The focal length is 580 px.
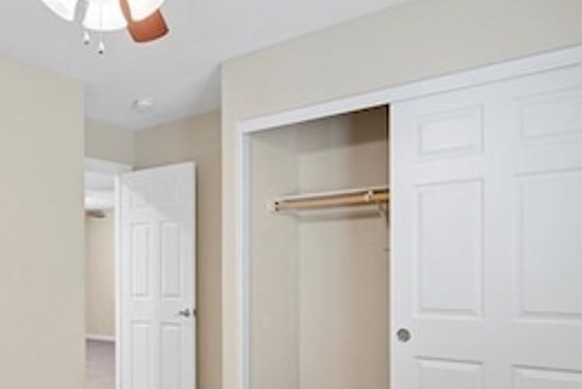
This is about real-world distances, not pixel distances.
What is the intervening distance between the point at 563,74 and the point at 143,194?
10.0 feet

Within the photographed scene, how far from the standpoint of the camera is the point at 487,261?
8.95 feet

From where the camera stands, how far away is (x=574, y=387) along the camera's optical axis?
8.22 ft

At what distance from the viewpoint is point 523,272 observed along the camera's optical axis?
2656 mm

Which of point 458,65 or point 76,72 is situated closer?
point 458,65

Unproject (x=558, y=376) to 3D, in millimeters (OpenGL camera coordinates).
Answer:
(1069, -767, -2543)

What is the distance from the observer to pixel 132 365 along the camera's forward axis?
4.56m

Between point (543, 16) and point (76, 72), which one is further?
point (76, 72)

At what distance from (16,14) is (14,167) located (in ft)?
2.99

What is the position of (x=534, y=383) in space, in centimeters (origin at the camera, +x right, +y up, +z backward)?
(100, -81, -259)

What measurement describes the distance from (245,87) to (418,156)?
108 cm

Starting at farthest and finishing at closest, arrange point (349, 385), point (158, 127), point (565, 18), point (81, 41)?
1. point (158, 127)
2. point (349, 385)
3. point (81, 41)
4. point (565, 18)

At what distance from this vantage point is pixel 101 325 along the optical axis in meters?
9.88

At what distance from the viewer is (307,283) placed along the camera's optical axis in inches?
155

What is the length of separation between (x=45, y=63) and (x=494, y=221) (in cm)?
261

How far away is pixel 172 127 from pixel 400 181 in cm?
236

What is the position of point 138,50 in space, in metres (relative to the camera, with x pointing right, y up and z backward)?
(-0.88, 0.80, -3.29)

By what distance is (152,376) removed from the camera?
14.5ft

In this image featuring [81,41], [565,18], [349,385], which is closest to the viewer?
[565,18]

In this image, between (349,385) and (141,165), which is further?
(141,165)

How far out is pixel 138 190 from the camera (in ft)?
15.3

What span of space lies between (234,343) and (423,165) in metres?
1.42

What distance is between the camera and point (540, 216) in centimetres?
264
